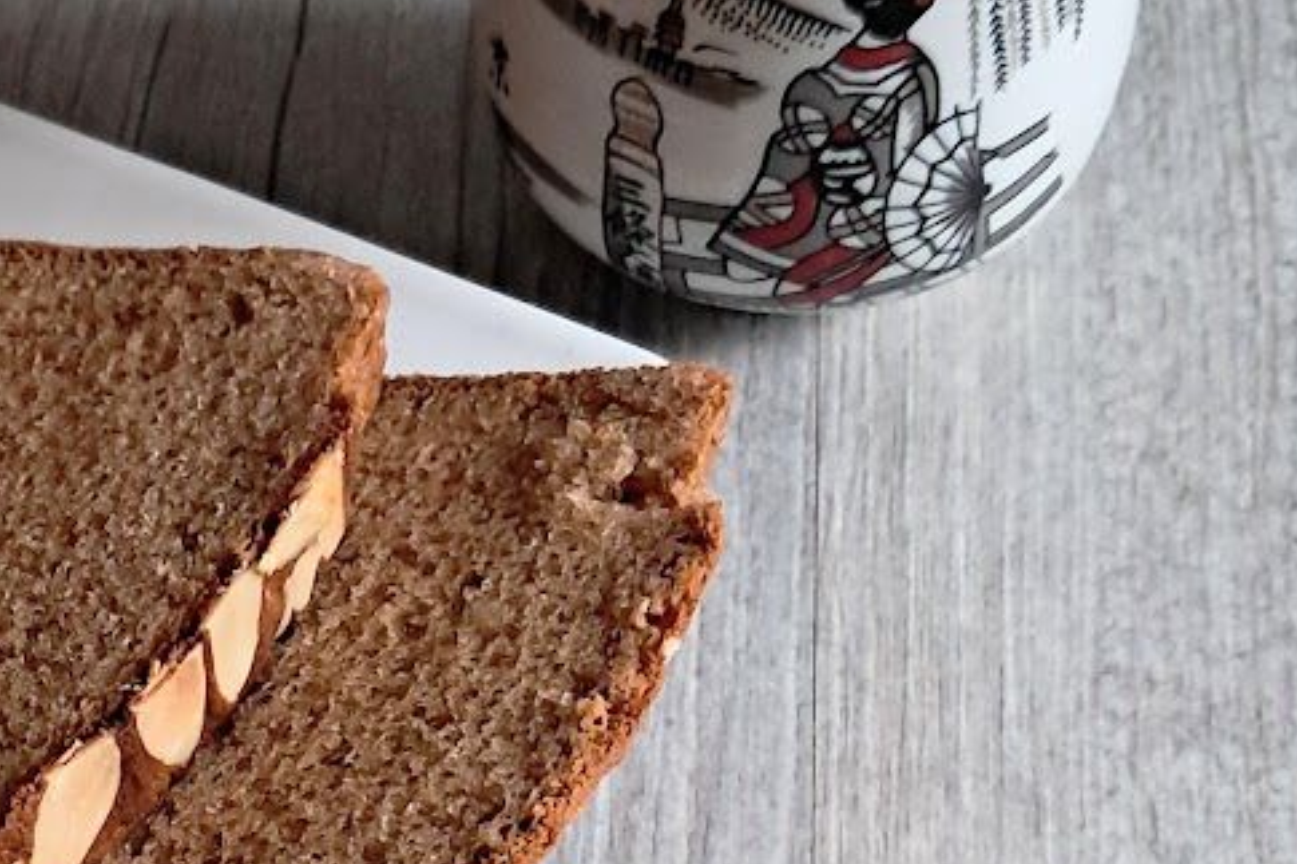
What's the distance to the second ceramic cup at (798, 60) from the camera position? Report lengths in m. Approximately 0.534 metres.
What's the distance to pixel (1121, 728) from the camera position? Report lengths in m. Approximately 0.553 metres.
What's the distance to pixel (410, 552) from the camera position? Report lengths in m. Approximately 0.527 metres.
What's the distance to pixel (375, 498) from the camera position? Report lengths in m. Approximately 0.534 metres.
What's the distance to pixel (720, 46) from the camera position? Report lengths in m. Approximately 0.536 metres.
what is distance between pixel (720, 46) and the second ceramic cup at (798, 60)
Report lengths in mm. Straight line: 8 millimetres.
